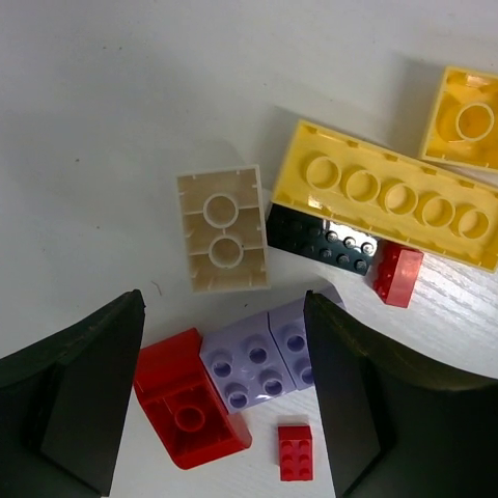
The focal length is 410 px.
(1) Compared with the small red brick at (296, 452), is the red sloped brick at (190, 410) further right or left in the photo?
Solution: left
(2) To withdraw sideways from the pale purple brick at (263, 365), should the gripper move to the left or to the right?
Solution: left
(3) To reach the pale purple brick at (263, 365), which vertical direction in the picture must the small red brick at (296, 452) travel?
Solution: up
